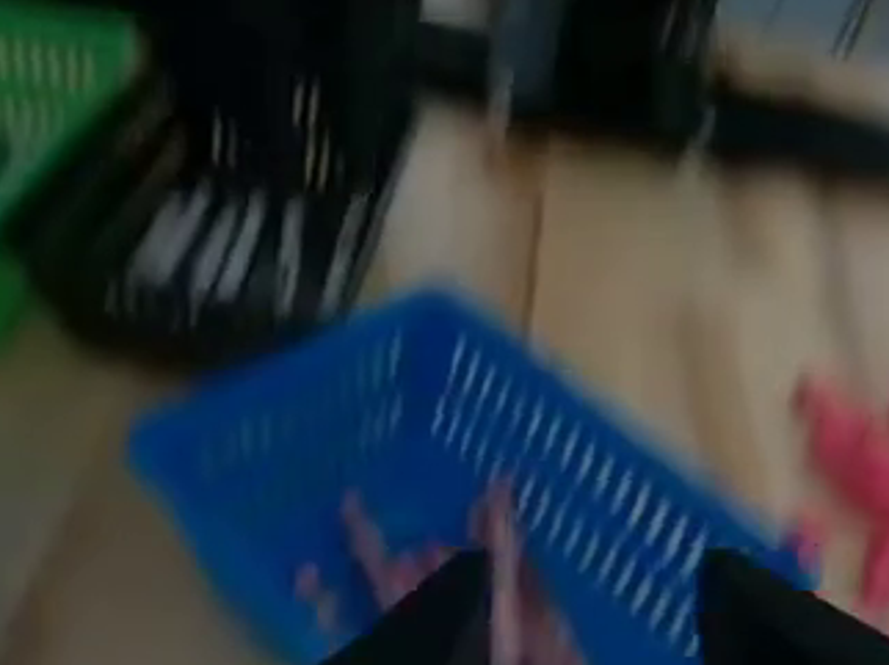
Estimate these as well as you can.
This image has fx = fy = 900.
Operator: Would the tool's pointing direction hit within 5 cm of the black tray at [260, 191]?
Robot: No
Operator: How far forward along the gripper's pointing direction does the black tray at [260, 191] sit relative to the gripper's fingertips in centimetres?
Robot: 30.7 cm more.
